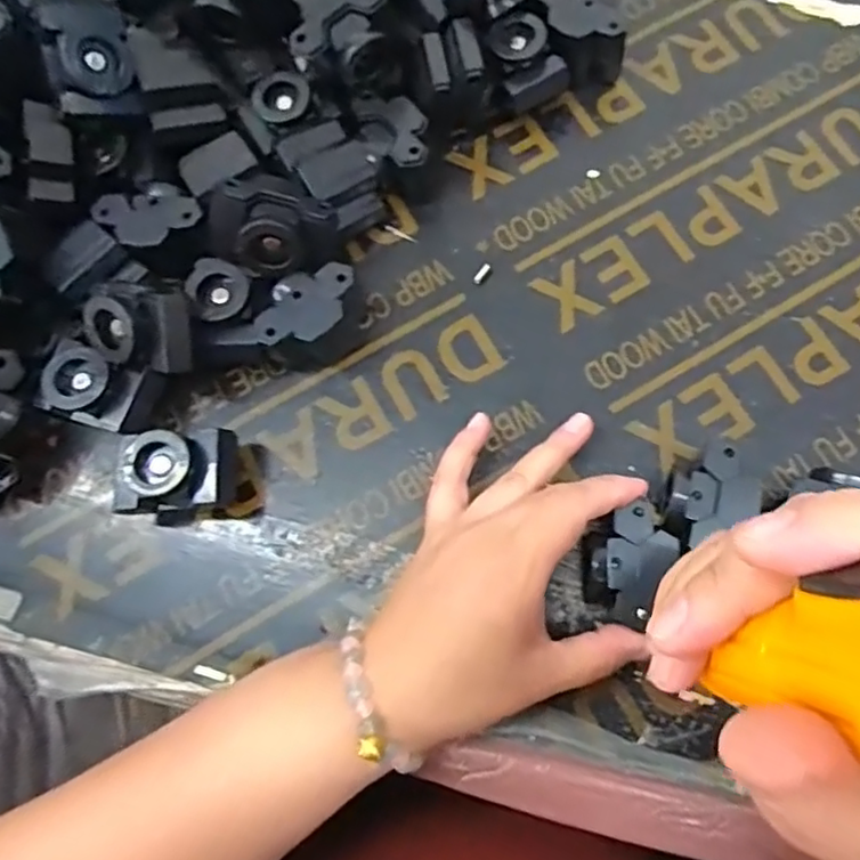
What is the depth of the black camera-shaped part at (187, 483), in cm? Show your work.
Endpoints: (114, 478), (259, 475)
True span ≈ 7.2 cm
Span in pixels = √((259 − 114)² + (478 − 475)²) = 145 px
Focal length ≈ 700 px
Depth = focal length × true span ÷ span in pixels = 700 × 7.2 ÷ 145 = 34.8 cm
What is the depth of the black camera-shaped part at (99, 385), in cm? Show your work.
Endpoints: (42, 368), (151, 413)
True span ≈ 6.0 cm
Span in pixels = √((151 − 42)² + (413 − 368)²) = 118 px
Depth = focal length × true span ÷ span in pixels = 700 × 6.0 ÷ 118 = 35.6 cm
